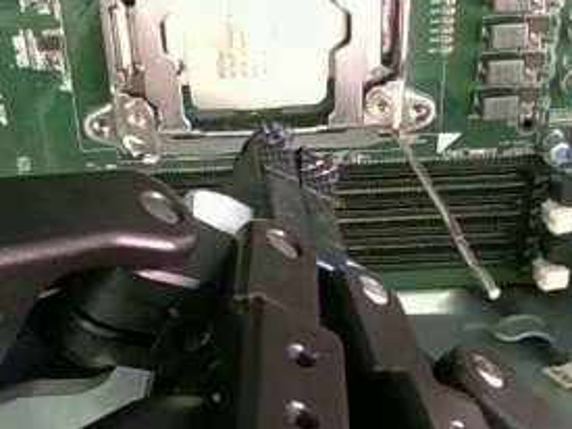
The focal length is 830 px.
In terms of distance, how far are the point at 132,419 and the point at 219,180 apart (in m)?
0.174

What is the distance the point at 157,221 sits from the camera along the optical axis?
0.353 feet

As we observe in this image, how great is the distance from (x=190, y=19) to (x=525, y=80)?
3.80 inches

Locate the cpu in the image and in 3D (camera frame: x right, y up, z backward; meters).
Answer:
(254, 34), at (-0.009, 0.048, -0.224)

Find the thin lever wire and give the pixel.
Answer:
[444, 215]

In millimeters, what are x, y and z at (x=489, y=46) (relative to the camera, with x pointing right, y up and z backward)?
(55, 46, -234)

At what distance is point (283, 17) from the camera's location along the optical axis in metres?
0.222

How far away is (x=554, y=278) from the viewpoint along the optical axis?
255 mm

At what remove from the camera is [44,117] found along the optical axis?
241 mm

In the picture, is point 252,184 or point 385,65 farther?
point 385,65

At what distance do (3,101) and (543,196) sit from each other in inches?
6.38

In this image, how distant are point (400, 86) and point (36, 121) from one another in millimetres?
106

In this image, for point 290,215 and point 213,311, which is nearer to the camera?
point 213,311

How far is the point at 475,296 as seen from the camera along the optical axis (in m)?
0.278

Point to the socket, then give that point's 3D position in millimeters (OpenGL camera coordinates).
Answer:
[123, 42], at (-45, 47, -226)

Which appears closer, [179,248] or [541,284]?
[179,248]

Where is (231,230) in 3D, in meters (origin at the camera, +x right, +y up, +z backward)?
(-0.009, -0.002, -0.128)

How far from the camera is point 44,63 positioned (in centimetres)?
23.3

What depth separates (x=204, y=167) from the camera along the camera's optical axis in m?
0.250

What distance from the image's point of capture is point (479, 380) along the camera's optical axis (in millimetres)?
115
